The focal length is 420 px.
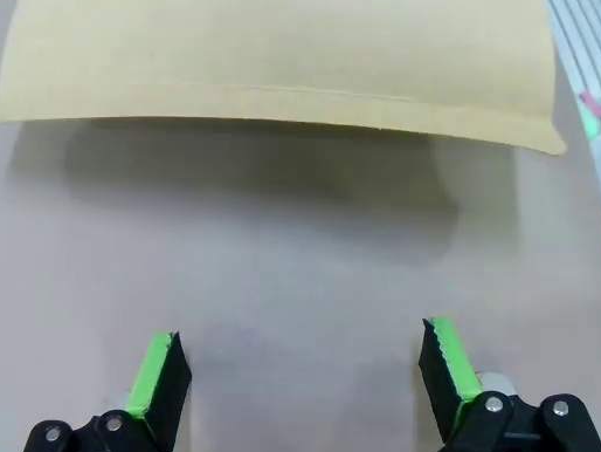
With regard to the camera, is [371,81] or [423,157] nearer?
[371,81]

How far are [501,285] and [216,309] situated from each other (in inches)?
4.67

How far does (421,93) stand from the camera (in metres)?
0.14

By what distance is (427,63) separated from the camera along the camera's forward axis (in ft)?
0.47

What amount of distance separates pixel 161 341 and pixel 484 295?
127 millimetres

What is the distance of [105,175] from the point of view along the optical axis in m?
0.18

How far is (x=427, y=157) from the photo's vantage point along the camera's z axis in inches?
7.32

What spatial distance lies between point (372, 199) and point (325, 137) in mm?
36

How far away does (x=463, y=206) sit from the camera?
0.18 metres

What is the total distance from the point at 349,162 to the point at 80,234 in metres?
0.12

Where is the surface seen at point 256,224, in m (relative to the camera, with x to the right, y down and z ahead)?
(-0.018, -0.001, 0.172)

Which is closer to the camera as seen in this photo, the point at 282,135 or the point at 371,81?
the point at 371,81

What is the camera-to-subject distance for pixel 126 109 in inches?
5.26

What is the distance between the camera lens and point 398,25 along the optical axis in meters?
0.15

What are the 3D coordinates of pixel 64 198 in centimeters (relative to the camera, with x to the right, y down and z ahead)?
(-10.7, -1.2, 17.2)

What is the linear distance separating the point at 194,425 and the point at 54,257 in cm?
9.3

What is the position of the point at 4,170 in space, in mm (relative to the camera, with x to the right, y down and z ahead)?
(-148, -27, 175)

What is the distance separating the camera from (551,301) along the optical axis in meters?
0.17

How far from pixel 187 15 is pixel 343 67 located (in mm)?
63

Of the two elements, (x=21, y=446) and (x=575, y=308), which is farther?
(x=575, y=308)

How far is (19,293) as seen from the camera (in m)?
0.15
